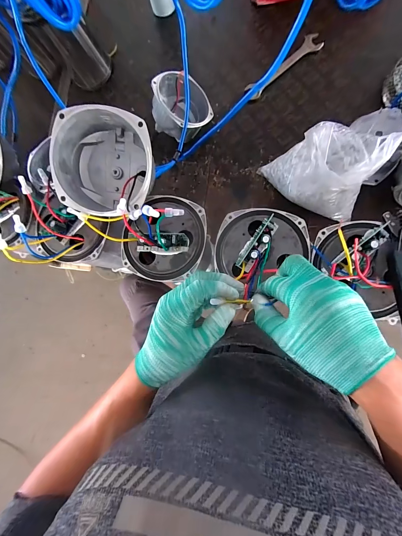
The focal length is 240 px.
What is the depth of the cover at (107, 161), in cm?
35.0
